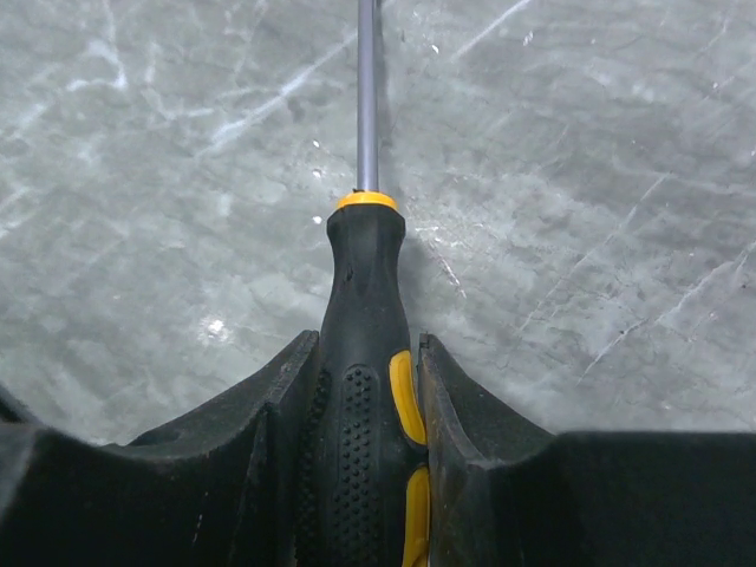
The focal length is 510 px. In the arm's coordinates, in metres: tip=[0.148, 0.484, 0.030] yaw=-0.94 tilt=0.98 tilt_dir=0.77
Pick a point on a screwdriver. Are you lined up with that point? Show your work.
Screwdriver: pixel (364, 295)
Where the gripper would land, going straight down: (370, 345)
Error right in the picture ~ 0.005 m
Error up in the picture ~ 0.012 m
Picture right, in the arm's axes = (cos(yaw), sin(yaw)) = (cos(-0.94), sin(-0.94)) = (0.590, -0.808)
Picture up, in the arm's axes = (-sin(yaw), cos(yaw)) = (0.808, 0.590)
Move = error right * picture right + error up * picture up = 0.005 * (0.590, -0.808) + 0.012 * (0.808, 0.590) = (0.013, 0.003) m
Goal = tip + move = (0.148, 0.484) + (0.013, 0.003) = (0.161, 0.487) m
Length of the move = sqrt(0.013**2 + 0.003**2) = 0.013 m
Lined up (within 0.02 m)? 0.013 < 0.02, so yes
